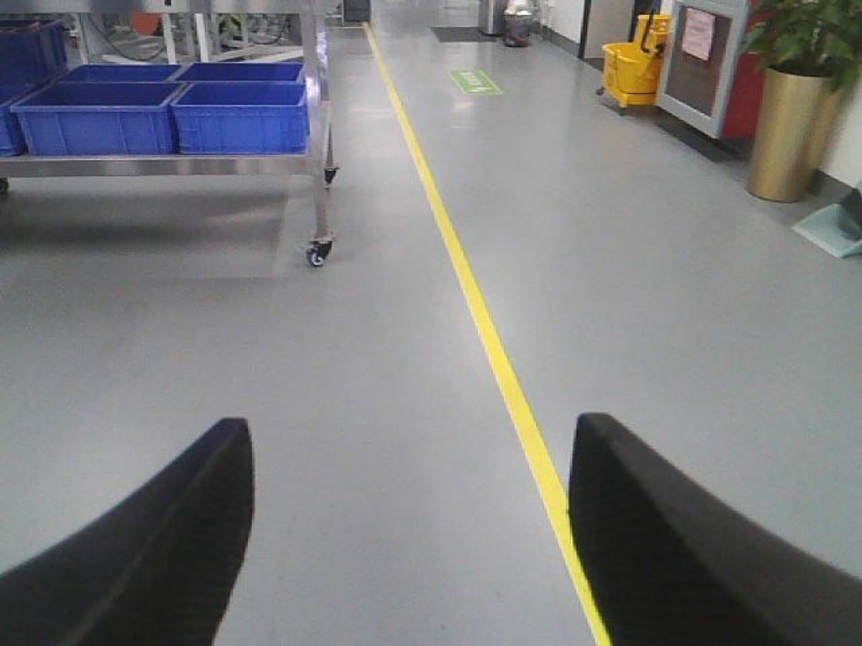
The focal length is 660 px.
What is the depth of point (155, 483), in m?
0.09
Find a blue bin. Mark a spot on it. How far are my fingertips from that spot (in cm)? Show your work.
Where the fingertips would meet: pixel (419, 460), depth ≈ 12.0 cm
Blue bin: pixel (222, 117), depth ≈ 207.8 cm
Forward = object depth - fingertip depth = 207.8 - 12.0 = 195.8 cm
Right of the fingertips ≈ -60.6 cm
Down from the fingertips ≈ -57.9 cm
Straight-line distance = sqrt(forward^2 + right^2 + down^2) = sqrt(195.8^2 + (-60.6)^2 + (-57.9)^2) = 213.0 cm
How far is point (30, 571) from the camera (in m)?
0.07
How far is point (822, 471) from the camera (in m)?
1.52
